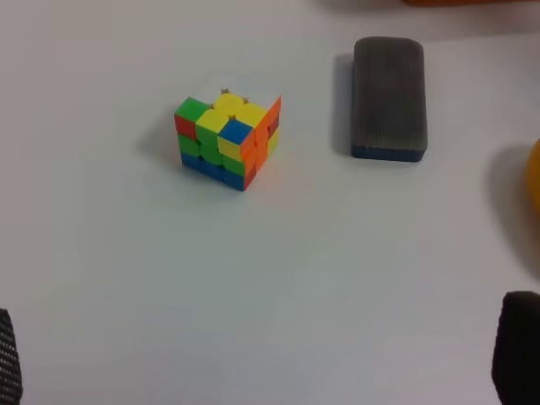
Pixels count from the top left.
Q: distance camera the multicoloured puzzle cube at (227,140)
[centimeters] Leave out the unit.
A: 26.9
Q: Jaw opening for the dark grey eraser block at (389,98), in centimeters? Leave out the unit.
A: 3.9
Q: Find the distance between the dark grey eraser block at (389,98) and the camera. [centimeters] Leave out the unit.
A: 31.8
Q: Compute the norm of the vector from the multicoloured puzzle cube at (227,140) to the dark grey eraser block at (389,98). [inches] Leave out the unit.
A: 4.1
